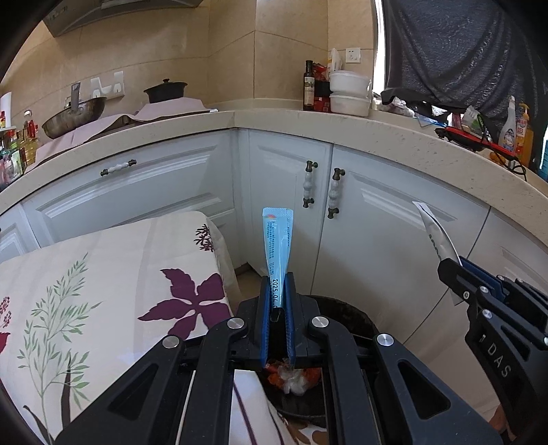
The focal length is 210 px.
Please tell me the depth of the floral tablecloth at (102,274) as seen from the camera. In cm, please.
Roughly 22.7 cm

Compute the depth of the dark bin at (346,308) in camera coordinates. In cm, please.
Roughly 40.9 cm

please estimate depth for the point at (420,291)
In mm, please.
Roughly 348 mm

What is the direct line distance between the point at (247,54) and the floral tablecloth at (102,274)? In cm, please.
Roughly 88.2 cm

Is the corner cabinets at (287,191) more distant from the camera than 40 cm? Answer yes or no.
Yes

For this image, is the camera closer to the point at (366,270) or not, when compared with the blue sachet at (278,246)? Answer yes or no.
No

